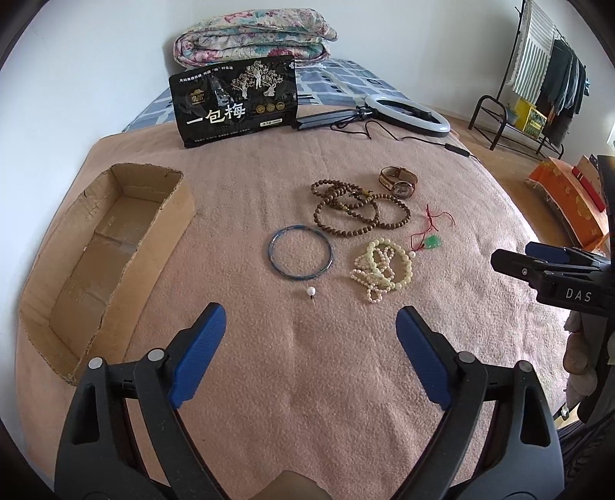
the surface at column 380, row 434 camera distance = 0.148 metres
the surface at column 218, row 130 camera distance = 0.385 metres
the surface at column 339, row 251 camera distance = 0.262 metres
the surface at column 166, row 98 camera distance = 0.659 metres
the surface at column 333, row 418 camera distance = 0.158 metres
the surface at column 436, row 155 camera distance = 0.430 metres
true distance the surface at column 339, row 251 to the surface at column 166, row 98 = 0.895 metres
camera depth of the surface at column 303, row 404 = 0.165 metres
